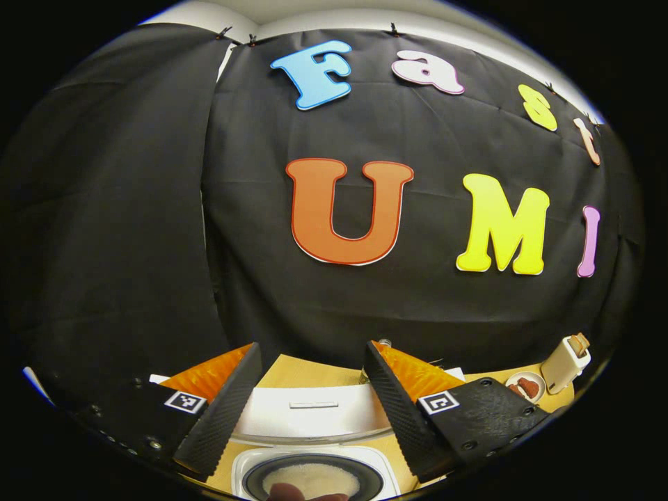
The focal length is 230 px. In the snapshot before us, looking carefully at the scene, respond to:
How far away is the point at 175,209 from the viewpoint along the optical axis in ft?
1.46

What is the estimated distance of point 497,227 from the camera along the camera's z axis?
0.46m

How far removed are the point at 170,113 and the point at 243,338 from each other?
31.48 inches

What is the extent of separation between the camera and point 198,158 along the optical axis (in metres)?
0.47

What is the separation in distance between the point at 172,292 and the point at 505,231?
88.9 centimetres

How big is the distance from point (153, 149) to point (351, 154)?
1.652ft

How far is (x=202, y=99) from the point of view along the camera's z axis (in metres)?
0.41

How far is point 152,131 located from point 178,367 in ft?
2.46

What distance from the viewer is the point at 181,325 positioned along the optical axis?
0.47m

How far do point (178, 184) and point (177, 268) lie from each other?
24.8cm

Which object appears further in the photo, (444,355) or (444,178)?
(444,355)

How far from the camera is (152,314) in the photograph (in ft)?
1.32

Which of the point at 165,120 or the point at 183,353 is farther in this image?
the point at 183,353

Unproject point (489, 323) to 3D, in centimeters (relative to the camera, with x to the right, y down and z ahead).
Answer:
(45.4, 23.5, 49.4)

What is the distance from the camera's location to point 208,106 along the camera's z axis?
17.33 inches

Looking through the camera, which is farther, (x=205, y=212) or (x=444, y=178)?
(x=205, y=212)

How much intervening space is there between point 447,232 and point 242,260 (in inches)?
21.08

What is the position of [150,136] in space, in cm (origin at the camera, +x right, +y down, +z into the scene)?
(-44.3, -32.4, 32.9)

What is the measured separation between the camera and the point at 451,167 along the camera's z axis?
458 millimetres

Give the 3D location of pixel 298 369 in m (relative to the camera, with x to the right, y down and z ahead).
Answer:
(-0.088, 0.351, 0.496)

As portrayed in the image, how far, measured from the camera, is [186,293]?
0.49 metres
